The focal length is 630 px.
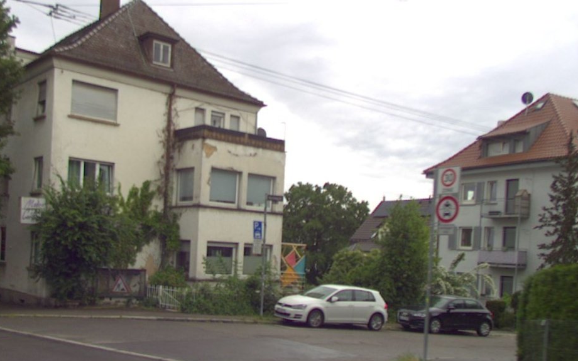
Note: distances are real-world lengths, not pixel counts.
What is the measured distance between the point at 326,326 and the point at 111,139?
11.1 metres

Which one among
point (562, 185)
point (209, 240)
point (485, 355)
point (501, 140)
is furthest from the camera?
point (501, 140)

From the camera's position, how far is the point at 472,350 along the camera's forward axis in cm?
1960

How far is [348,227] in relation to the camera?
75.7 meters

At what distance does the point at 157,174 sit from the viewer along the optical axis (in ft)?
86.2

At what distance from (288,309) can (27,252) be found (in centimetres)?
1090

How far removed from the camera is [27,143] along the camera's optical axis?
81.3ft

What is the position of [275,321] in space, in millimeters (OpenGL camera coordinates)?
(-484, -4859, -22025)

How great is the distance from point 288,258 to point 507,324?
1111 centimetres

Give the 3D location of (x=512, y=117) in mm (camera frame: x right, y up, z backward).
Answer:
(14989, 4034, -45914)

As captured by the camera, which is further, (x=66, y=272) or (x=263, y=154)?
(x=263, y=154)

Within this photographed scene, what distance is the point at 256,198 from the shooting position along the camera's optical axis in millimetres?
27768

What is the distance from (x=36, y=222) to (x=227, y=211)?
26.3ft

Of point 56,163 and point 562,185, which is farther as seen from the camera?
point 562,185

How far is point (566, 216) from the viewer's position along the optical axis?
35.8m

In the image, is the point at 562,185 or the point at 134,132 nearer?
the point at 134,132

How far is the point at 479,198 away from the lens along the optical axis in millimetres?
43356

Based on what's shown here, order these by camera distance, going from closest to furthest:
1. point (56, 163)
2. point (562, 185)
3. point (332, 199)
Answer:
point (56, 163) → point (562, 185) → point (332, 199)

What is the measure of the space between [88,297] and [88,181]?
450 centimetres

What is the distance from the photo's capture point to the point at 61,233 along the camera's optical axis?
70.0 feet

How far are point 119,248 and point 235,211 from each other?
5.10 metres

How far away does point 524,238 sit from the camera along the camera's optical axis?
40253mm

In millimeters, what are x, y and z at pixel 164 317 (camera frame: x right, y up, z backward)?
(-4151, -4434, -20291)
